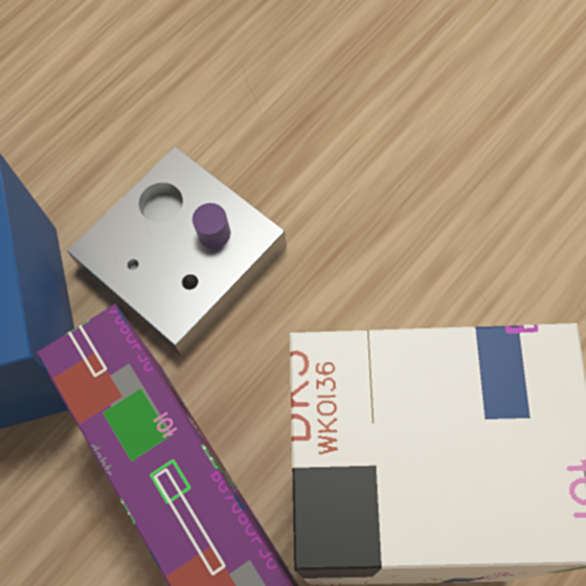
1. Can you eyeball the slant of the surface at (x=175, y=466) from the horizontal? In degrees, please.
0°
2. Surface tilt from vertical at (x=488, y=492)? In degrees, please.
90°
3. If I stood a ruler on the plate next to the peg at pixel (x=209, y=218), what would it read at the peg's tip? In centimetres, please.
2 cm
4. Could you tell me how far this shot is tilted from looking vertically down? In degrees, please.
21°
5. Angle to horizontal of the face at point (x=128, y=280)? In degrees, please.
0°
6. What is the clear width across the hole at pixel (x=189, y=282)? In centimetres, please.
1 cm
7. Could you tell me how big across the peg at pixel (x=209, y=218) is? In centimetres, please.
2 cm
